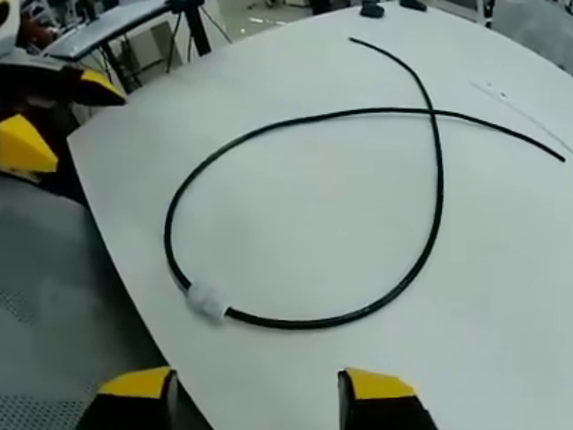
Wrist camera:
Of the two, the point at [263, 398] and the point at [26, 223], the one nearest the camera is the point at [263, 398].
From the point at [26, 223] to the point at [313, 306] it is 275 mm.
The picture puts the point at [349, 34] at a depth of 549 mm.
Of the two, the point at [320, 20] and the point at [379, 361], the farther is the point at [320, 20].
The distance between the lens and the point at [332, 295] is 212 mm.
